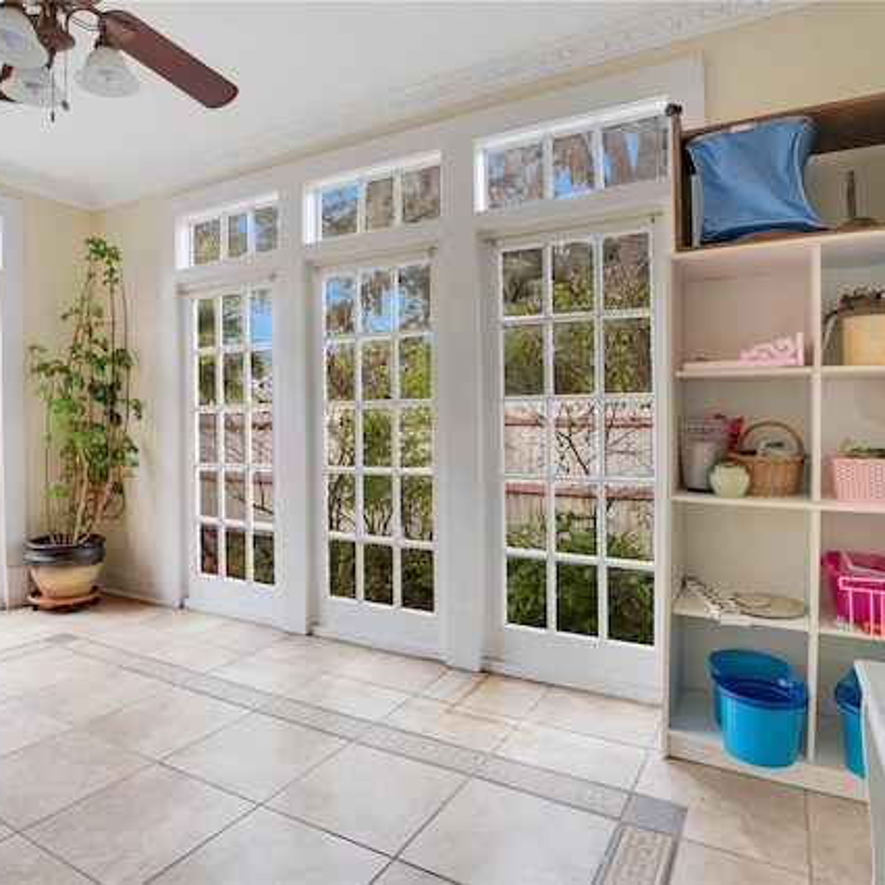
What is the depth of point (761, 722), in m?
2.008
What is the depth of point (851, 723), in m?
1.968
